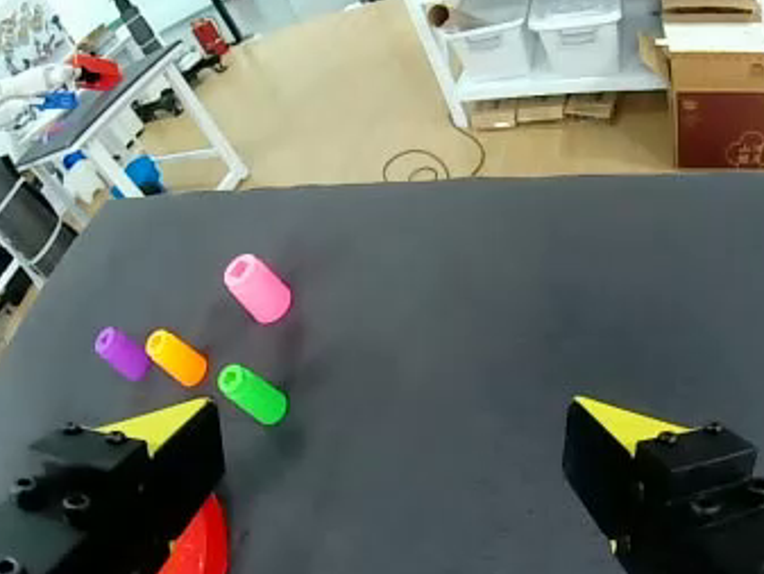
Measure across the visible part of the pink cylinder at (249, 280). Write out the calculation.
Physical size ~ 6.4 cm
Opposite edges: (231, 262), (283, 313)
Size in pixels = sqrt((283 - 231)**2 + (313 - 262)**2) = 73 px
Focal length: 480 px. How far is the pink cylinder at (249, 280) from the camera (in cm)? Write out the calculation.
Distance from the camera = focal length * physical size / size in pixels = 480 * 6.4 / 73 = 42.1 cm
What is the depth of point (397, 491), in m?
0.27
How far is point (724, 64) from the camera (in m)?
1.05
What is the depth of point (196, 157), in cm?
252.2
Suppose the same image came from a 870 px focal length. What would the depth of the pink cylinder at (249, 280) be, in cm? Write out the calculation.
Distance from the camera = focal length * physical size / size in pixels = 870 * 6.4 / 73 = 76.3 cm
